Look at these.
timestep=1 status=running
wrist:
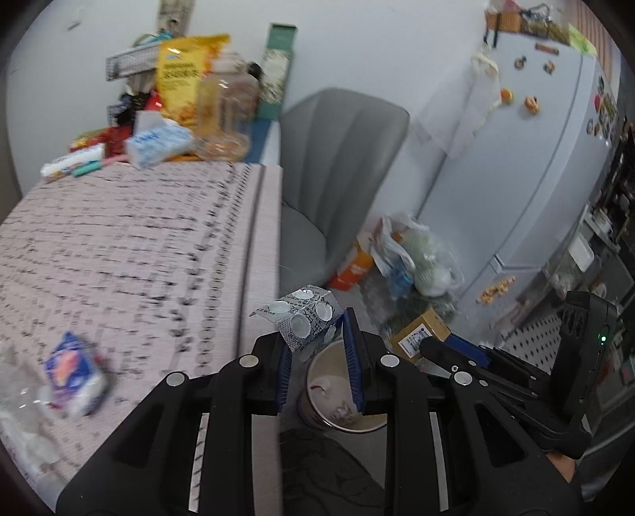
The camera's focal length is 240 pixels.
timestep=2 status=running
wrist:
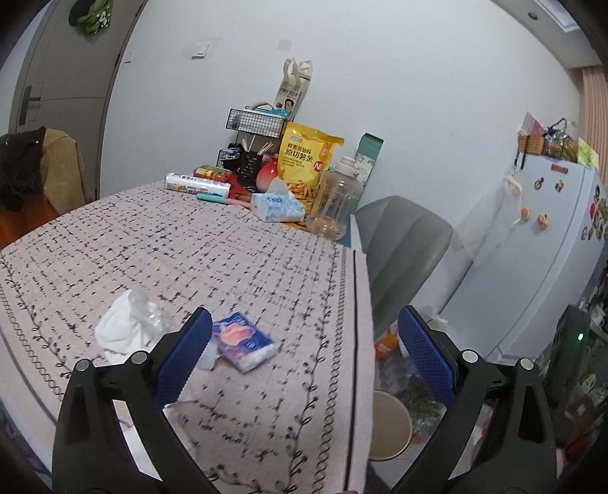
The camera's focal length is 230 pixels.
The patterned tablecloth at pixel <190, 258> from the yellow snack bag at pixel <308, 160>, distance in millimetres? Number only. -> 533
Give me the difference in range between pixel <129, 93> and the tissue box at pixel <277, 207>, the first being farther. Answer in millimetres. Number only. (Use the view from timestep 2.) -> 392
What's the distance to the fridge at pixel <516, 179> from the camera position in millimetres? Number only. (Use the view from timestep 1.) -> 585
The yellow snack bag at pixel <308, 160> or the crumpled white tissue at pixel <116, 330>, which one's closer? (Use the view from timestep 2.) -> crumpled white tissue
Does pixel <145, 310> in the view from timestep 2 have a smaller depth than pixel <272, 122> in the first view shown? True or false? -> True
